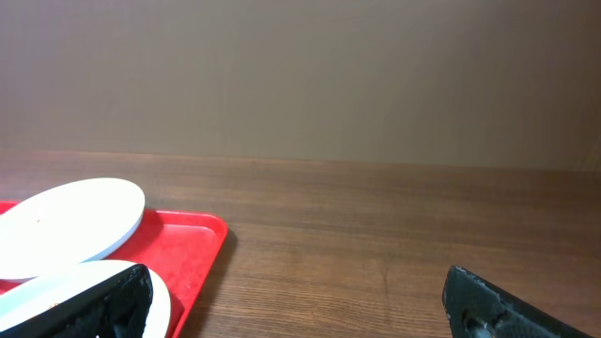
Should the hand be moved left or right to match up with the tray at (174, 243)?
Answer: left
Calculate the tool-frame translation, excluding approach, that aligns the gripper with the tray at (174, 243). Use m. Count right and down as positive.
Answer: [-0.159, 0.177]
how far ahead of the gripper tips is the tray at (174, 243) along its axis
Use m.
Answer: 0.239
